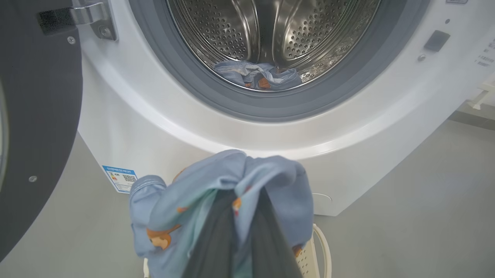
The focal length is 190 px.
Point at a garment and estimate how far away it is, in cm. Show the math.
Location: (284, 81)
Edge pixels: (215, 71), (301, 80)
Size in the image = √((301 − 215)² + (80 − 71)²) = 86 px
Physical size ≈ 14.7 cm
Depth = focal length × physical size / size in the image = 190 × 14.7 / 86 = 32.5 cm
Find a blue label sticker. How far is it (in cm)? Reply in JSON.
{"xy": [122, 177], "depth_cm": 38.7}
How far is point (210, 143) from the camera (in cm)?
32.6
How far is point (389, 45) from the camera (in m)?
0.214
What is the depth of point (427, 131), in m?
0.282
